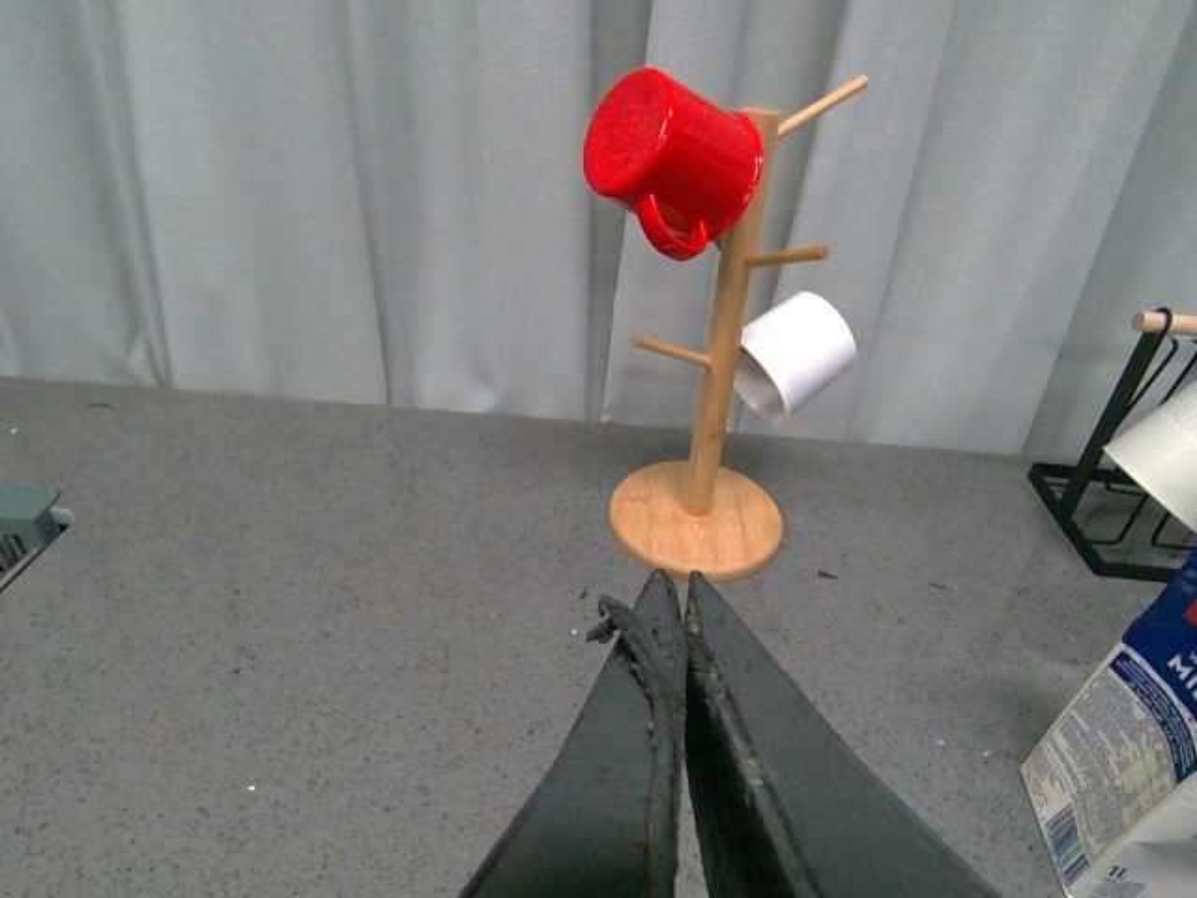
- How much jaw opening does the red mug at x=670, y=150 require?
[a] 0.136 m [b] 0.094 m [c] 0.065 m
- b
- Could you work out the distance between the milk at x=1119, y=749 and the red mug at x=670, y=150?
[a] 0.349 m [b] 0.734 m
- a
